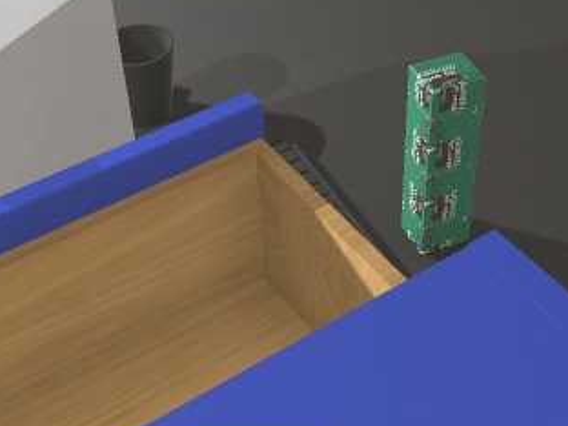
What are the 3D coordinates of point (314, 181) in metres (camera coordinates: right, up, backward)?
(0.029, 0.031, -0.979)

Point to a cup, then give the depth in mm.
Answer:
[148, 77], 1018 mm

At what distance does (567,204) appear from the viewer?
96.7 cm

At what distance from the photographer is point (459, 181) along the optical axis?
88.1cm

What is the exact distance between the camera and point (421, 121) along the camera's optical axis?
32.94 inches

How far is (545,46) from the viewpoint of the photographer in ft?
3.774

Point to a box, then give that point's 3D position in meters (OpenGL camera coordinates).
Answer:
[441, 150], at (0.130, 0.052, -0.847)

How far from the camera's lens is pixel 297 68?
1.138 meters

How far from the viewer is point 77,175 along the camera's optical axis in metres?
0.451

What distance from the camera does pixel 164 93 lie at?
1049 millimetres

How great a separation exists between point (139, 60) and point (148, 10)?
0.179 meters

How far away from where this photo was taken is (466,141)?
2.792ft

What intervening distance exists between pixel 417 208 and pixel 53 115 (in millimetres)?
382

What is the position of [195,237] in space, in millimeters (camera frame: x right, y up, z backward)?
(-42, -11, -501)
